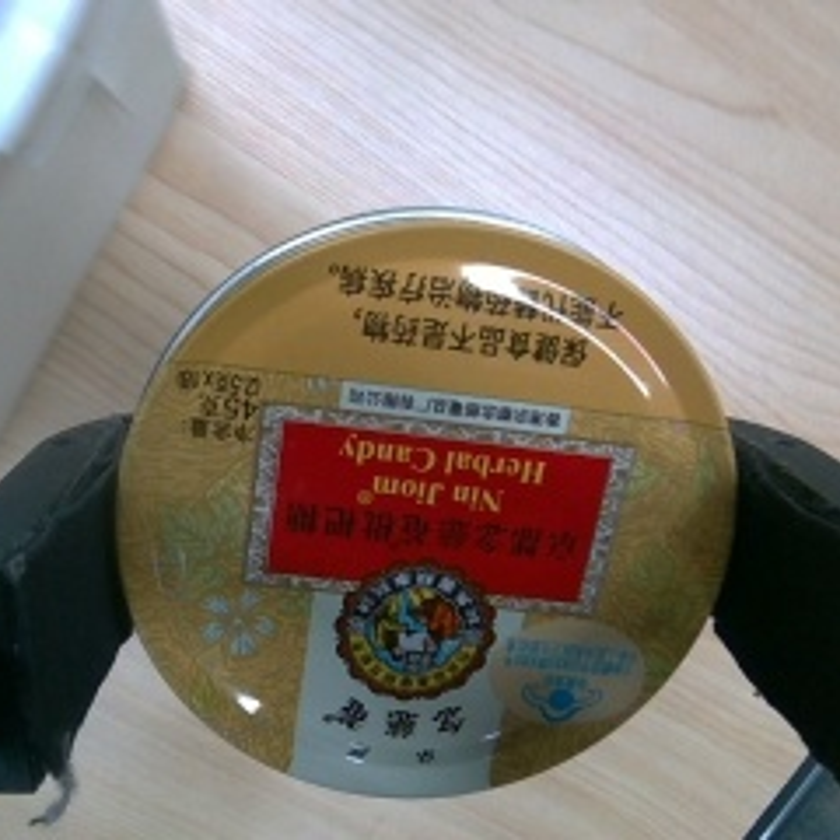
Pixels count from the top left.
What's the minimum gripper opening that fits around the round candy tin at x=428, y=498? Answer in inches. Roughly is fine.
About 3 in across.
